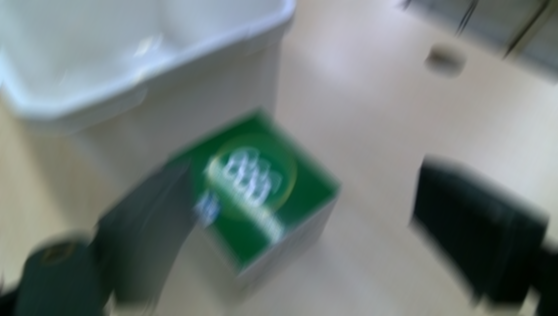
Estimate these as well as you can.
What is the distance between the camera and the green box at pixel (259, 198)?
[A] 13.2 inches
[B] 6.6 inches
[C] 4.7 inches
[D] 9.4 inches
[B]
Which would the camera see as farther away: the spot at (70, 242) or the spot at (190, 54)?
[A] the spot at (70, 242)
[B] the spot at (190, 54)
[B]
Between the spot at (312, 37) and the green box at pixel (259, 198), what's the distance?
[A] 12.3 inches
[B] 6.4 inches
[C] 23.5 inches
[A]
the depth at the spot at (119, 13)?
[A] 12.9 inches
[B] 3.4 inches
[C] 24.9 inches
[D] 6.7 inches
[A]
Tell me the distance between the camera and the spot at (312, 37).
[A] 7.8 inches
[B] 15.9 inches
[B]
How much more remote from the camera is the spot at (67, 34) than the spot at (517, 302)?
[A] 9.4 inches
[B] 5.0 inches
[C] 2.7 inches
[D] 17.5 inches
[A]
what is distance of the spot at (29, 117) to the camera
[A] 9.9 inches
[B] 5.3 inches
[B]
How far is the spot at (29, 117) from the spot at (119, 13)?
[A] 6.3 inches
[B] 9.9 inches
[B]
